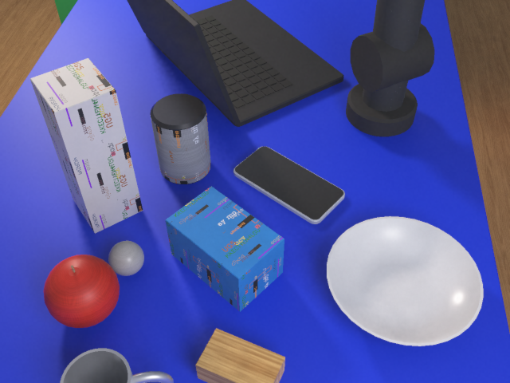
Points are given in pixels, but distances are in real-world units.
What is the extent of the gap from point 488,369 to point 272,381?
0.24 m

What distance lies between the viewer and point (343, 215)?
770 millimetres

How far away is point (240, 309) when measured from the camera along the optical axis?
666mm

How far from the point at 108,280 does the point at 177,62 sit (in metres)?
0.47

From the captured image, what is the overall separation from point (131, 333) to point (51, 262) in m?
0.15

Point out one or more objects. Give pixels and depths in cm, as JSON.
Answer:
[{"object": "ball", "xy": [126, 258], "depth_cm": 67.5}, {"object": "laptop", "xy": [241, 56], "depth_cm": 100.2}]

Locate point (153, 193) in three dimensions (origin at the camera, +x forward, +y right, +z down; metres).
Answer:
(0.798, -0.143, 0.003)

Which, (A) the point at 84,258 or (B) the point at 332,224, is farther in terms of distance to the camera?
(B) the point at 332,224

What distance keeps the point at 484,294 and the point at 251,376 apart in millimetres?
304

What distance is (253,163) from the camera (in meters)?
0.82

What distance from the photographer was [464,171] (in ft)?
2.71

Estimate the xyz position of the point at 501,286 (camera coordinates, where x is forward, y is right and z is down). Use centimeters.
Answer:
(172.6, 74.9, 28.9)

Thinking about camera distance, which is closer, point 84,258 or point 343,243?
point 84,258

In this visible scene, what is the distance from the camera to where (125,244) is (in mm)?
684

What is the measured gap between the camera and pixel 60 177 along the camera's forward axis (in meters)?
0.82

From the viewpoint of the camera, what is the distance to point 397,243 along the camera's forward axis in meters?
0.72

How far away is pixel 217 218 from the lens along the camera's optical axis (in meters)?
0.68

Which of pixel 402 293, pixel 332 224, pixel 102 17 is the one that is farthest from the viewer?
pixel 102 17
